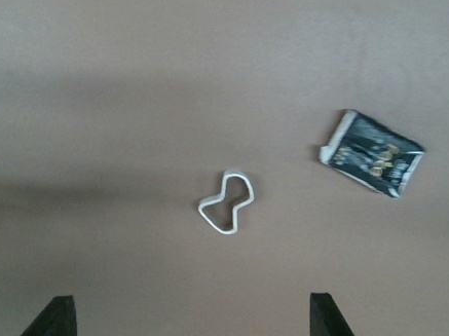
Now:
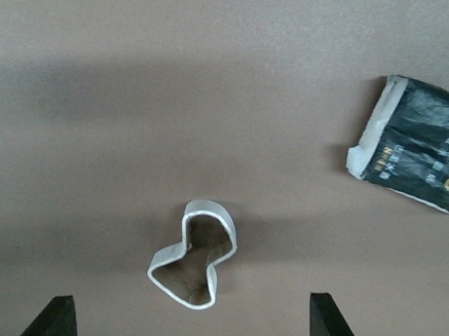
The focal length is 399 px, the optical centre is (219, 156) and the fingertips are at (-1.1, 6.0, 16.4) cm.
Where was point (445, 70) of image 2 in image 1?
[379, 109]
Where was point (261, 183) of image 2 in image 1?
[269, 163]
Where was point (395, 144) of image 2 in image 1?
[346, 146]
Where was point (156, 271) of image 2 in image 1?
[204, 208]
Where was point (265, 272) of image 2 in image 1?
[267, 216]
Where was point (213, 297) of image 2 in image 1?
[235, 227]
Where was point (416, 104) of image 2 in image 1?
[359, 126]
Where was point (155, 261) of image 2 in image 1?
[203, 202]
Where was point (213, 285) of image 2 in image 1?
[236, 219]
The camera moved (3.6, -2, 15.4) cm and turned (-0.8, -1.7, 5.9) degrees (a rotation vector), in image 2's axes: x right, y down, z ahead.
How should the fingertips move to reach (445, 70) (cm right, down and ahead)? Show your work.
In image 1: (379, 109)
Lens distortion: small
With the camera's turn undone = (379, 109) rotated by (0.8, 1.7, -5.9) degrees = (387, 86)
Parallax in x = 387 - 445 = -58 px
Pixels from centre = 387 - 219 = 168 px
Depth = (focal length * move right - pixels from centre * move ahead) / parallax = (399 * 3.6 - 168 * 15.4) / (-58) = (1436.4 - 2587.2) / (-58) = -1150.8 / (-58) = 19.8 cm
Right of the camera ~ 11.4 cm
Down from the camera ~ -4.3 cm
Offset = (right, down, depth) - fingertips = (11.4, -4.3, 19.8) - (-1.1, 6.0, 16.4) = (12.5, -10.3, 3.4) cm
Would the fingertips close on that exact spot? no
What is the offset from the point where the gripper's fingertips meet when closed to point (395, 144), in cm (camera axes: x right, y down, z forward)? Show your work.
In image 1: (346, 146)
Lens distortion: small
With the camera's turn undone = (346, 146) rotated by (0.8, 1.7, -5.9) degrees = (357, 127)
Parallax in x = 357 - 395 = -38 px
Pixels from centre = 357 - 219 = 138 px
Depth = (focal length * move right - pixels from centre * move ahead) / parallax = (399 * 3.6 - 138 * 15.4) / (-38) = (1436.4 - 2125.2) / (-38) = -688.8 / (-38) = 18.1 cm
Right of the camera = (x - centre x) * depth / focal length = (395 - 219) * 18.1 / 399 = 8.0 cm
Down from the camera = (y - centre y) * depth / focal length = (144 - 156) * 18.1 / 399 = -0.5 cm
Offset = (right, down, depth) - fingertips = (8.0, -0.5, 18.1) - (-1.1, 6.0, 16.4) = (9.1, -6.5, 1.7) cm
Would the fingertips close on that exact spot? no
